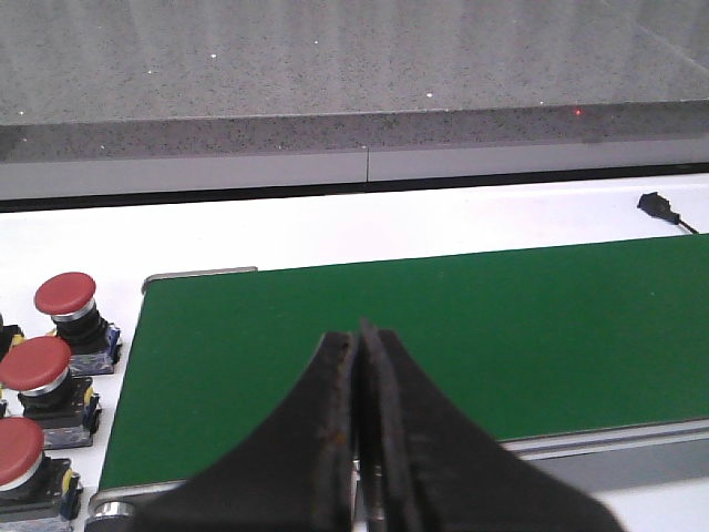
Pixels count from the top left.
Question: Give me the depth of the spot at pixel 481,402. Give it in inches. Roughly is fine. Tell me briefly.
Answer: The spot at pixel 481,402 sits 12 in from the camera.

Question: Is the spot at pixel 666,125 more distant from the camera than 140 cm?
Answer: No

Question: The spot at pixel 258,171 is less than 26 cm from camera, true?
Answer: No

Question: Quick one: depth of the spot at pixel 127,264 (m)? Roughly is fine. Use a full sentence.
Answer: The camera sees the spot at pixel 127,264 at a depth of 0.50 m.

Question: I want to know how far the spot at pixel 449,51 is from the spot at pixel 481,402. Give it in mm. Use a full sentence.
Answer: Taking depth into account, the spot at pixel 449,51 and the spot at pixel 481,402 are 456 mm apart.

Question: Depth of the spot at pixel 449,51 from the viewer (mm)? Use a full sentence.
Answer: The distance from the camera to the spot at pixel 449,51 is 638 mm.

